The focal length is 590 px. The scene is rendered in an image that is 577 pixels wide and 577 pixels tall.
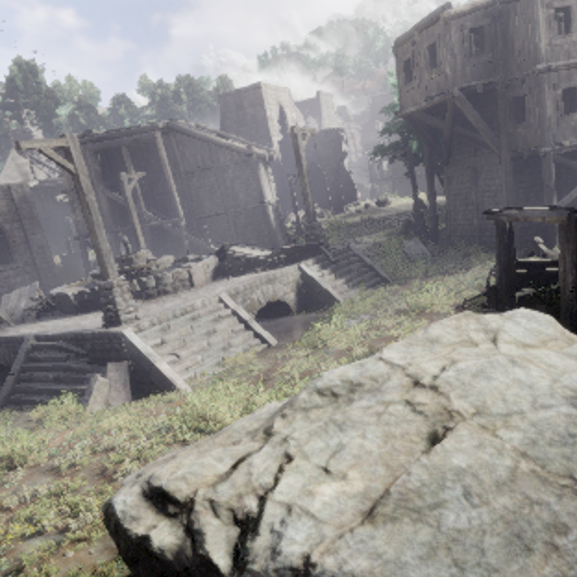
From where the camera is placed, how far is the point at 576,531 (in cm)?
452

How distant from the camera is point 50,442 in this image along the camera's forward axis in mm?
12665

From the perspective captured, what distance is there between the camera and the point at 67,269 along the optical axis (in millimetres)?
49705

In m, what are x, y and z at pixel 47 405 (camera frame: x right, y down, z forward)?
(-6.11, 3.08, 15.34)

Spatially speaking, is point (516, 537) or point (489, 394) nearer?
point (516, 537)

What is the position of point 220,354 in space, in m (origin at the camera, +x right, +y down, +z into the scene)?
(-1.81, 1.89, 16.35)

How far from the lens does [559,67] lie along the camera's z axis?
22.9 meters

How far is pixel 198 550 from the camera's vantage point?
4.49 meters

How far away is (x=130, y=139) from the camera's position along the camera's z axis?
39.0 m

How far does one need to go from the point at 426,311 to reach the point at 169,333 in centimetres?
733

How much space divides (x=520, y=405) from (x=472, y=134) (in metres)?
22.5

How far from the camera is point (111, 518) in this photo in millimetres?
5085

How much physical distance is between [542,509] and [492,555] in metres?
0.70

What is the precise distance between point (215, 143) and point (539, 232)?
22.2m

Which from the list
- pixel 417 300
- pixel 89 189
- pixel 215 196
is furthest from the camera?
pixel 215 196

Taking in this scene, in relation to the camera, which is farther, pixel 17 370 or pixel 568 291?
pixel 17 370

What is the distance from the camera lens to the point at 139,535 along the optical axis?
15.6ft

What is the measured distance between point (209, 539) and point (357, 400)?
211 centimetres

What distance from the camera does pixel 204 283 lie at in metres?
21.6

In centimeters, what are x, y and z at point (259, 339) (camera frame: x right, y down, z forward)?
(-80, 158, 1742)

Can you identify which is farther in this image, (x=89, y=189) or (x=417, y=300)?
(x=417, y=300)

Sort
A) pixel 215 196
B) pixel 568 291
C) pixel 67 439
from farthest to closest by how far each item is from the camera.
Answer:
pixel 215 196 > pixel 67 439 > pixel 568 291

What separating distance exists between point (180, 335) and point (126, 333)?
5.05 ft
